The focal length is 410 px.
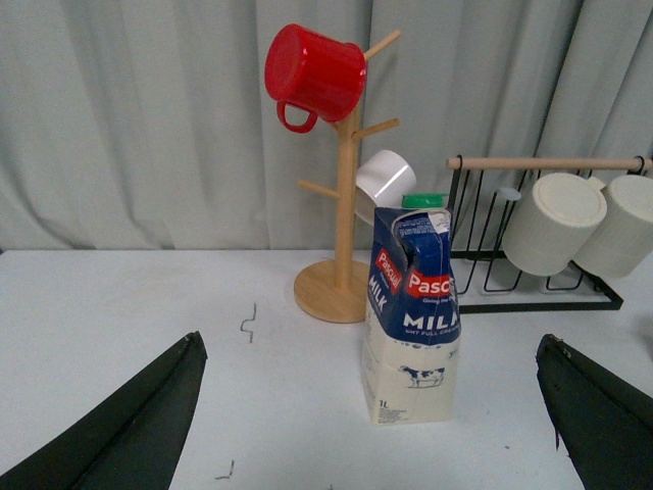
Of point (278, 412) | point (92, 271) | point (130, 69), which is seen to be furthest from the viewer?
point (92, 271)

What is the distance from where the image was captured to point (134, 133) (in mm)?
505

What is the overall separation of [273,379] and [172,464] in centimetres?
33.7

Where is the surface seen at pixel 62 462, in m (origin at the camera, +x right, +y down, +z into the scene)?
(-0.040, 0.032, 0.061)

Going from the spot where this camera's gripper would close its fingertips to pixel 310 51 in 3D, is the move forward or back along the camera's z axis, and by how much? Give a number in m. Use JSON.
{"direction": "forward", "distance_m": 0.230}

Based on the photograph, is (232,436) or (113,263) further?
(113,263)

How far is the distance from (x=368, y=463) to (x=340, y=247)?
0.238 metres

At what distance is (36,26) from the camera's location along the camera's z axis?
42.5 centimetres

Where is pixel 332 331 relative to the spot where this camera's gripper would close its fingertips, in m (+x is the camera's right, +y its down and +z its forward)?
(-0.002, 0.071, 0.372)

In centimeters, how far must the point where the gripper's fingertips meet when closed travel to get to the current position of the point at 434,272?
17.7

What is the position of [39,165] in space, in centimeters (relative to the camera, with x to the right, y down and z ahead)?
(-37.3, -11.1, 52.4)

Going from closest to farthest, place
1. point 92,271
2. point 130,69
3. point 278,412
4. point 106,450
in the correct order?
point 106,450, point 278,412, point 130,69, point 92,271

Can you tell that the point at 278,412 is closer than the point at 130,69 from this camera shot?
Yes

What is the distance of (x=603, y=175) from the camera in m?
0.504

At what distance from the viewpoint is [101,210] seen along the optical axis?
56.2cm

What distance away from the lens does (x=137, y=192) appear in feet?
1.815

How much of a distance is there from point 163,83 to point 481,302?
46.3 centimetres

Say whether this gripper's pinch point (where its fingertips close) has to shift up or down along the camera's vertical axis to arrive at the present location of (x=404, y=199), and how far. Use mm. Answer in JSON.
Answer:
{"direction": "up", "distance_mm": 60}

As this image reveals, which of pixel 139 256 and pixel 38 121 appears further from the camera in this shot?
pixel 139 256

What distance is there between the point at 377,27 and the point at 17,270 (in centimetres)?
57.1

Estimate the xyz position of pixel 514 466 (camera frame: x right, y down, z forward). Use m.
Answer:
(0.157, 0.179, 0.336)

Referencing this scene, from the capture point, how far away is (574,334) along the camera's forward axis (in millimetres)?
473

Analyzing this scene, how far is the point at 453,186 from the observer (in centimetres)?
48.4

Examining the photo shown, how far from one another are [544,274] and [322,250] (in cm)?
30.1

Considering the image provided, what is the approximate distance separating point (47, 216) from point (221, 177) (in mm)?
266

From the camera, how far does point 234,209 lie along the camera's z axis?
56.6 cm

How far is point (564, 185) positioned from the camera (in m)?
0.433
